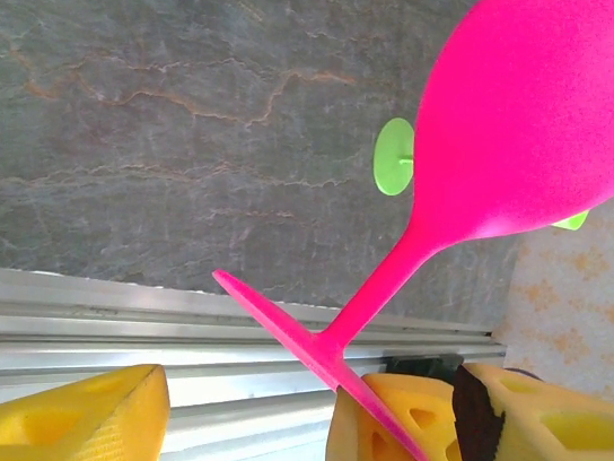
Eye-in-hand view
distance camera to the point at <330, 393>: 17 in.
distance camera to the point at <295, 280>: 14 in.
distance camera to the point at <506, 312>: 32 in.
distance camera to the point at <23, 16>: 8 in.
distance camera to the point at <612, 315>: 28 in.
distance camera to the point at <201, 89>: 11 in.
